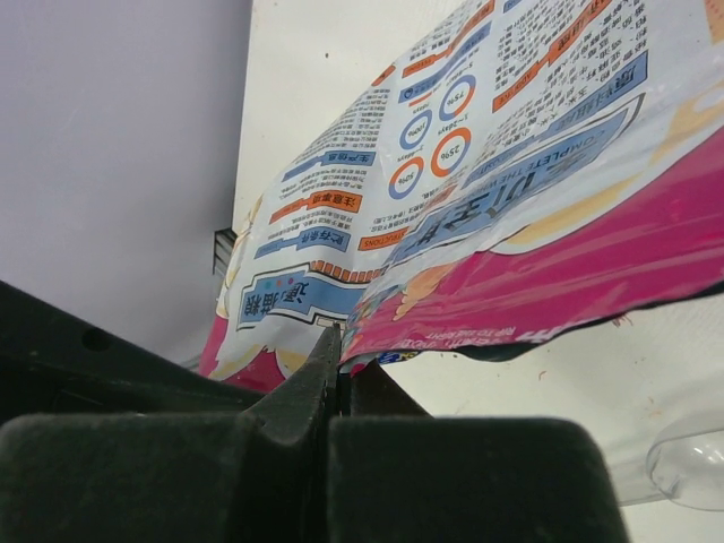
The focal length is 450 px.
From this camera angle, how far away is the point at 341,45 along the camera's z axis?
47.5 cm

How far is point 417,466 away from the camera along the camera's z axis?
3.2cm

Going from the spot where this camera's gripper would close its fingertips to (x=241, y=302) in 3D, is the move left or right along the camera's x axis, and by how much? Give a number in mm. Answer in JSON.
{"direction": "left", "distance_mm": 59}

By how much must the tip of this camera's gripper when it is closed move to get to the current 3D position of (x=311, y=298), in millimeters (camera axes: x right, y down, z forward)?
(-19, -8, 61)

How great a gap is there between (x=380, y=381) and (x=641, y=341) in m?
0.32

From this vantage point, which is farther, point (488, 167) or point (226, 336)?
point (226, 336)

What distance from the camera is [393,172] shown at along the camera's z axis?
0.24 metres

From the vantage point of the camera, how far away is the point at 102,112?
0.55 metres

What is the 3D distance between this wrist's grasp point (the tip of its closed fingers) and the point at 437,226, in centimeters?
4.7

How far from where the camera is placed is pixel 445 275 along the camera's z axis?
0.381 feet

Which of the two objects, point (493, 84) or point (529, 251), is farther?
point (493, 84)

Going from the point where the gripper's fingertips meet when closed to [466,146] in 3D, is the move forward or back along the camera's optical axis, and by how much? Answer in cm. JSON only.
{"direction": "forward", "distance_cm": 4.7}

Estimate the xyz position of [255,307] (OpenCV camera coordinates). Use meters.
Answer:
(-0.056, 0.017, 0.225)

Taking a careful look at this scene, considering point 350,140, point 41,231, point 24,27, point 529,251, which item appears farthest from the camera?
point 41,231

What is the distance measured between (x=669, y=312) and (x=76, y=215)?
678mm

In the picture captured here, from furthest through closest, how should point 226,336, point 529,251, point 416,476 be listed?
point 226,336 → point 529,251 → point 416,476

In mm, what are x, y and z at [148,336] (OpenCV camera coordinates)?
(-389, 112, 793)

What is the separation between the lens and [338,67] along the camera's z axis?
48.6 centimetres

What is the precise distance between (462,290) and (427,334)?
15 millimetres

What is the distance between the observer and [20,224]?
21.75 inches

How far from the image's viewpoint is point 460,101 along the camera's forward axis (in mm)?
217

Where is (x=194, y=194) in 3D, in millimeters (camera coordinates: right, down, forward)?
(-271, -127, 700)

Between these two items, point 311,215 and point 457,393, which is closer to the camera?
point 311,215

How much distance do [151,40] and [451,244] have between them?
0.57m

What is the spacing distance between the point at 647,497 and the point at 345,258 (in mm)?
347

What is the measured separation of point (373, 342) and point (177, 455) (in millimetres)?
80

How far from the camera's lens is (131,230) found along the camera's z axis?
0.66 meters
